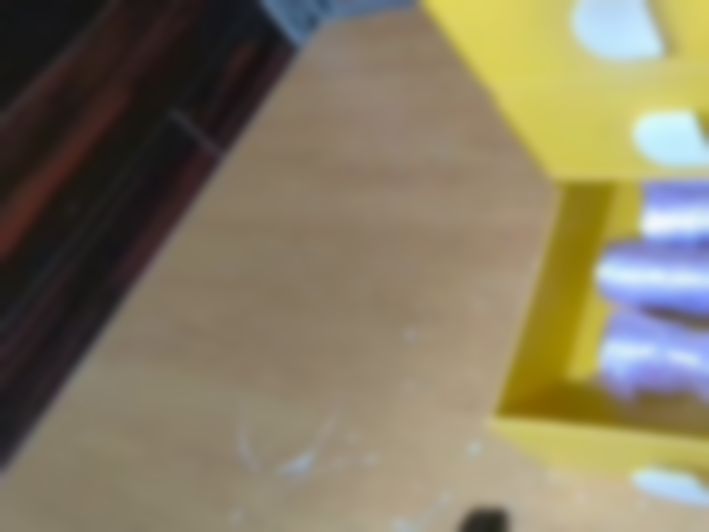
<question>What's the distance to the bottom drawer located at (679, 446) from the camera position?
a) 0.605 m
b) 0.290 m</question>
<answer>b</answer>
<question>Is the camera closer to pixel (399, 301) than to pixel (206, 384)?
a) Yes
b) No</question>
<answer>a</answer>
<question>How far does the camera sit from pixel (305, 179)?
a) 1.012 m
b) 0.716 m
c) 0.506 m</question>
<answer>b</answer>
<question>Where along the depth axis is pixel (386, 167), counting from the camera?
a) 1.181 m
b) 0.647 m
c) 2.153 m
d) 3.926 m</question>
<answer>b</answer>
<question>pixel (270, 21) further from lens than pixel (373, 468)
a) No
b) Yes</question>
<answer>b</answer>
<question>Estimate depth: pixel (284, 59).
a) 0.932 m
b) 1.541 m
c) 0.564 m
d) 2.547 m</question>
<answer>a</answer>
